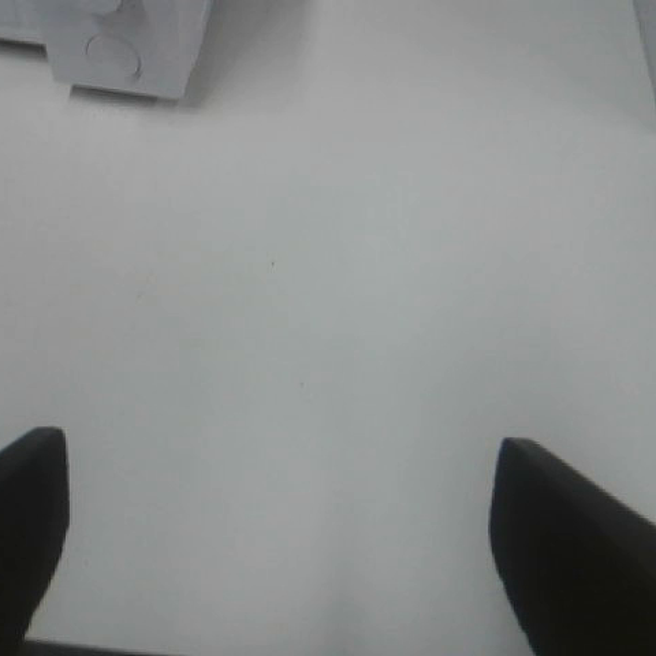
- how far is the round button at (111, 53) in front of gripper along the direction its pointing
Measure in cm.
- 38.2 cm
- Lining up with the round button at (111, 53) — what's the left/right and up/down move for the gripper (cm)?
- Left: 10.9 cm, up: 6.4 cm
